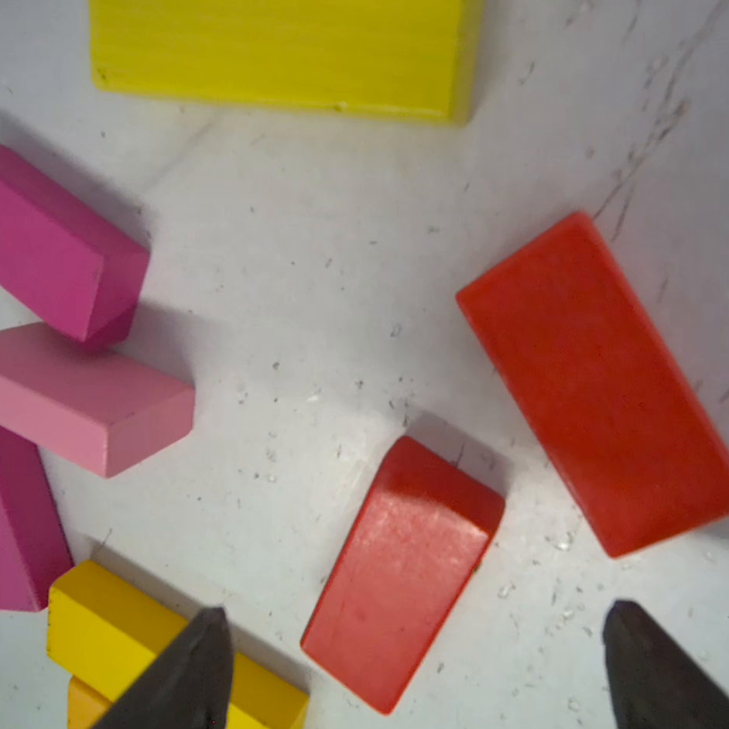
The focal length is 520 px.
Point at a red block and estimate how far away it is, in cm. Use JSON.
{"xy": [404, 573], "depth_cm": 12.1}
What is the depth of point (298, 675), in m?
0.16
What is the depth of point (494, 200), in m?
0.11
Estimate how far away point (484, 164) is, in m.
0.11
